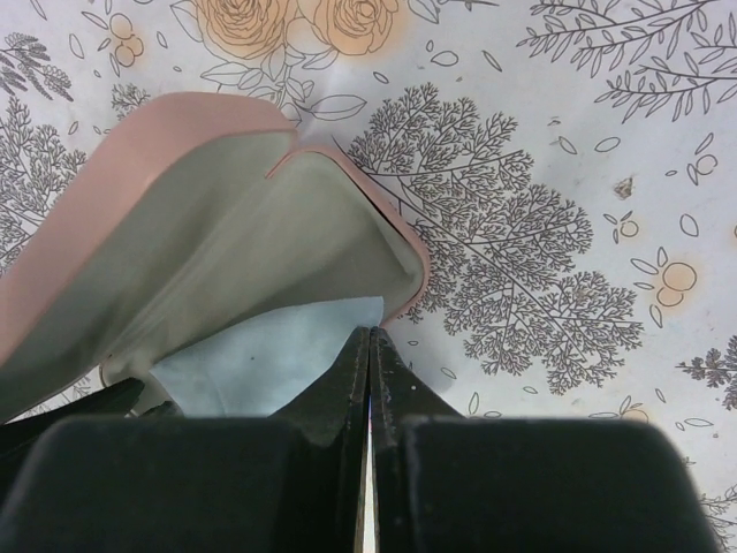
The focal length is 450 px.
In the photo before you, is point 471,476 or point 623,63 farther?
point 623,63

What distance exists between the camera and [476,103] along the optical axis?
0.150 m

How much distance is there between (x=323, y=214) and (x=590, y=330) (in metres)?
0.109

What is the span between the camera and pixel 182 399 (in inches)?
8.45

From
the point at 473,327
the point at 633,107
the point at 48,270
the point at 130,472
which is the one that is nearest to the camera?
the point at 130,472

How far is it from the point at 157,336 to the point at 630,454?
213 millimetres

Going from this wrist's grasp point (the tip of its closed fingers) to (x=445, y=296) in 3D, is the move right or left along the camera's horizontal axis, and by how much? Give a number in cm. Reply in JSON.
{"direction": "right", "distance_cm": 3.0}

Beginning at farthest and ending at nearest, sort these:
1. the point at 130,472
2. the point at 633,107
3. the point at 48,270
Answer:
the point at 633,107 > the point at 48,270 > the point at 130,472

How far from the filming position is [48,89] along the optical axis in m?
0.184

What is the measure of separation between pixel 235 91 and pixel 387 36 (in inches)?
2.36

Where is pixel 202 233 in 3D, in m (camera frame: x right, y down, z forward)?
(-0.063, -0.018, 0.167)

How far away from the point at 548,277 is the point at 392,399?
0.340 ft

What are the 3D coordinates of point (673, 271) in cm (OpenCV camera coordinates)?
(10.3, -0.3, 15.4)

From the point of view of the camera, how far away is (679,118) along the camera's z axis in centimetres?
13.8

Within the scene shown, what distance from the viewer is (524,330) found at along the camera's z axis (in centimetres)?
17.3

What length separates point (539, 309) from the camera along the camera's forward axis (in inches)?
6.65

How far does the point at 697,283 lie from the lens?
0.153 meters

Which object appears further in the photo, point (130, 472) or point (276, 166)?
point (276, 166)

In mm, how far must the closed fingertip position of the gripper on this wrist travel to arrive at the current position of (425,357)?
46

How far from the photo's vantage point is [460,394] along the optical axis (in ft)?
0.620

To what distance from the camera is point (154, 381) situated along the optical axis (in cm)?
21.9

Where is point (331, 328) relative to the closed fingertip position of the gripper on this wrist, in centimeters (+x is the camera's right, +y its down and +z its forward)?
(-1.5, 0.0, 3.4)

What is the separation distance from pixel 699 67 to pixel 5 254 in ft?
0.974

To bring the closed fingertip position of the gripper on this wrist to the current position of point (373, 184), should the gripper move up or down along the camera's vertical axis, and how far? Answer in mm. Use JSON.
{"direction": "up", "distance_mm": 55}

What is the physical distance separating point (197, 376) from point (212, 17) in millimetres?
149

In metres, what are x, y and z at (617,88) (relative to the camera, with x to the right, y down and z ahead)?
(0.076, -0.060, 0.139)
